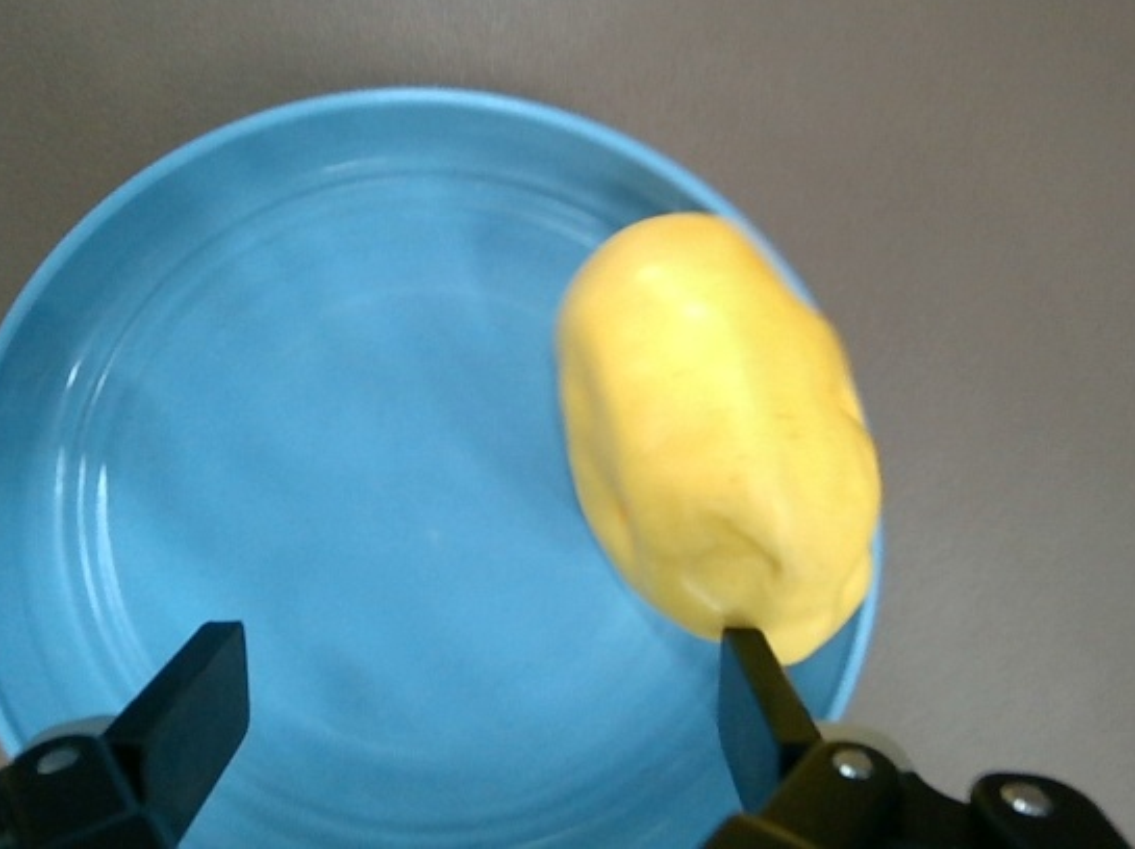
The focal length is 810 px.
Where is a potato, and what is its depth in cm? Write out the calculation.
Location: (719, 444)
Edges: (644, 220), (788, 661)
Span in pixels = sqrt((788 - 644)^2 + (661 - 220)^2) = 464 px
Physical span: about 8.8 cm
Distance = focal length * physical span / span in pixels = 810 * 8.8 / 464 = 15.4 cm
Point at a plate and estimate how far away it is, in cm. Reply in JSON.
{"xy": [290, 452], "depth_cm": 19.0}
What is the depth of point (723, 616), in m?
0.148
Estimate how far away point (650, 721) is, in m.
0.200
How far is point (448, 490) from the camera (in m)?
0.194
